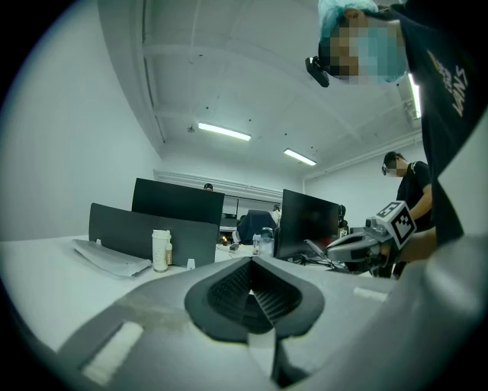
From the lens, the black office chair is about 1.380 m away.
